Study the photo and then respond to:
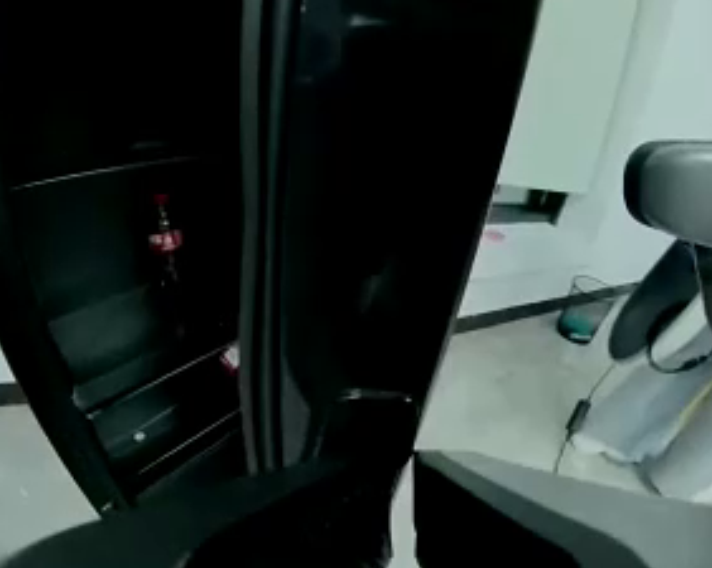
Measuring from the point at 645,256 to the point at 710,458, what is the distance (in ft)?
4.85

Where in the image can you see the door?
(415, 8)

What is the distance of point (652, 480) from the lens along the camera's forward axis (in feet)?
3.11

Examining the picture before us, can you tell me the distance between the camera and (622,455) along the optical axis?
1.02 m

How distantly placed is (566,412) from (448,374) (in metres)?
0.48

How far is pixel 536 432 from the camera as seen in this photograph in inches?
46.90

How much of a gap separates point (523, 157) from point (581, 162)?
38.7cm

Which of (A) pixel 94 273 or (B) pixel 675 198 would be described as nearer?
(B) pixel 675 198

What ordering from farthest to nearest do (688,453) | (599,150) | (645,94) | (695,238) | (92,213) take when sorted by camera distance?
(599,150) → (645,94) → (688,453) → (92,213) → (695,238)

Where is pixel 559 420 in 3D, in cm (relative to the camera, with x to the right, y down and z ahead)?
(73.3, 51.3, 124.0)

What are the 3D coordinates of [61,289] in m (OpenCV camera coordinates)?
(-0.449, 0.011, 0.521)

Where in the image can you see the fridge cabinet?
(21,213)

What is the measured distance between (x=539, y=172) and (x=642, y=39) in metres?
0.81

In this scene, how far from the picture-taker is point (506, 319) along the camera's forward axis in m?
1.72

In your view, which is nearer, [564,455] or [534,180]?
[564,455]

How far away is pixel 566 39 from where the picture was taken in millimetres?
1185

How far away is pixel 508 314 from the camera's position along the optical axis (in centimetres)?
170.7

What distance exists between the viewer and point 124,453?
69.4 centimetres

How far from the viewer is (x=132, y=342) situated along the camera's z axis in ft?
2.07
